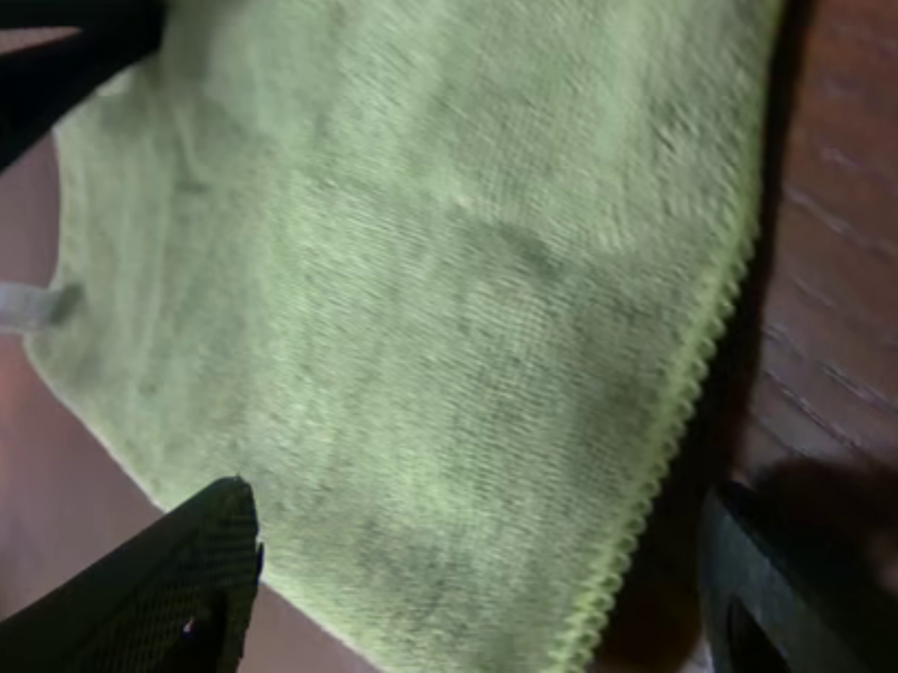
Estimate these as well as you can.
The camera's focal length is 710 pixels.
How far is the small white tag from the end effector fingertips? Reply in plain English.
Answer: Around 29 centimetres, I'd say.
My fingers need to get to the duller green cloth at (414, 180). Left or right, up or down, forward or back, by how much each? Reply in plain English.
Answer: 1 centimetre to the left, 3 centimetres up and 7 centimetres forward, gripper frame.
